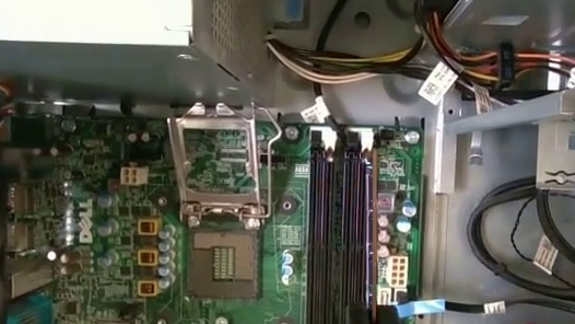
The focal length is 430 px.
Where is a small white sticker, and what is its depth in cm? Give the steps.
Location: (443, 78)
Edge pixels: (426, 99), (449, 68)
Size in the image = √((449 − 426)² + (99 − 68)²) = 39 px
Real size ≈ 2.0 cm
Depth = focal length × real size ÷ size in the image = 430 × 2.0 ÷ 39 = 22.1 cm
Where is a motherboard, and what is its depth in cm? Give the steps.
Location: (153, 294)
Edge pixels: (19, 278), (419, 278)
Size in the image = 419 − 19 = 400 px
Real size ≈ 23.7 cm
Depth = focal length × real size ÷ size in the image = 430 × 23.7 ÷ 400 = 25.5 cm
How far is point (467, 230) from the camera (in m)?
0.275
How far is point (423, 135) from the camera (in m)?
0.262
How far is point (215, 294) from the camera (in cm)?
26.1
